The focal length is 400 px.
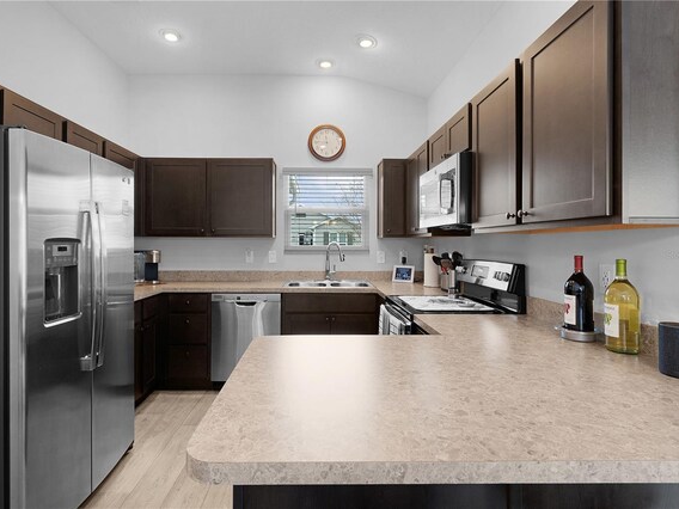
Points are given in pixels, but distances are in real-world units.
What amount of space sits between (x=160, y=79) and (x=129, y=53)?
1.50 ft

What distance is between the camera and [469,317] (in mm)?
2035

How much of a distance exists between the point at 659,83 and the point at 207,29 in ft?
9.96

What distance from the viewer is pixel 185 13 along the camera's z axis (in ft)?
9.43

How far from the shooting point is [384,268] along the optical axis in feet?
13.4

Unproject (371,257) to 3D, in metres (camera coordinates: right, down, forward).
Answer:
(0.32, 0.03, 4.08)

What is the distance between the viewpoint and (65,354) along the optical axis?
166cm

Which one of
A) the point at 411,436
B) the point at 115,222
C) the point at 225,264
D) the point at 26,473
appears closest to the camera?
the point at 411,436

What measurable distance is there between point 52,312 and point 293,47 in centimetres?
276

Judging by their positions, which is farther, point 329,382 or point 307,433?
point 329,382

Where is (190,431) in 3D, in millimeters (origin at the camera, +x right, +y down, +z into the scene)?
(-996, 1186, 2650)

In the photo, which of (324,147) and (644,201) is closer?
(644,201)

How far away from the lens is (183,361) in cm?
334

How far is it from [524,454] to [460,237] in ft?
9.05

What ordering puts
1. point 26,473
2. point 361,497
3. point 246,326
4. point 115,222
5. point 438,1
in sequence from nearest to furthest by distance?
point 361,497 < point 26,473 < point 115,222 < point 438,1 < point 246,326

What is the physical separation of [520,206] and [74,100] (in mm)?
3226

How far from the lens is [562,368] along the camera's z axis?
3.90 feet

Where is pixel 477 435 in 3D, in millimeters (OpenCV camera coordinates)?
(250, 329, 739)

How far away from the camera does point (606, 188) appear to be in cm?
113

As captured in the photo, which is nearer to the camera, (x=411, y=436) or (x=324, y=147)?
(x=411, y=436)

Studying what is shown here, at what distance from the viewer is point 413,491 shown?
90 centimetres

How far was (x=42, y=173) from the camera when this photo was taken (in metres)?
1.51

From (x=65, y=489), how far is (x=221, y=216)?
7.84 ft
